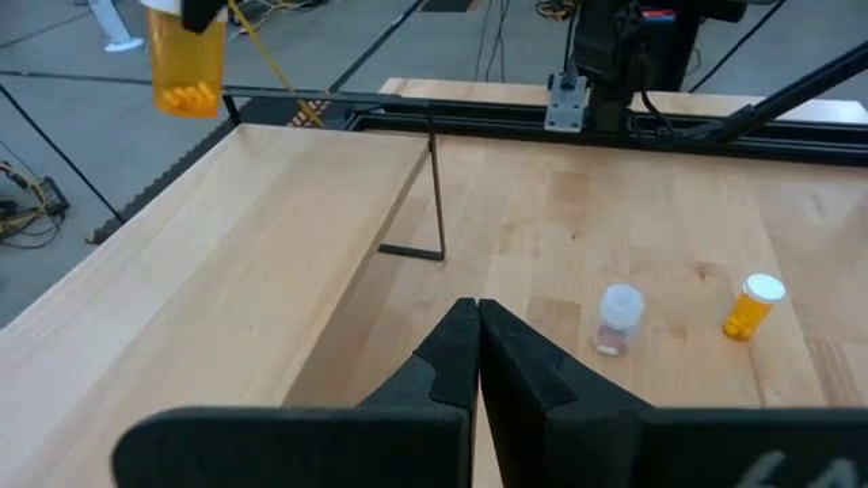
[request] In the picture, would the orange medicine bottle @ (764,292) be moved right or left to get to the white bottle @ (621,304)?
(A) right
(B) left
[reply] B
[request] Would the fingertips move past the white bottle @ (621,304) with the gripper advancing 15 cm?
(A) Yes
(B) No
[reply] B
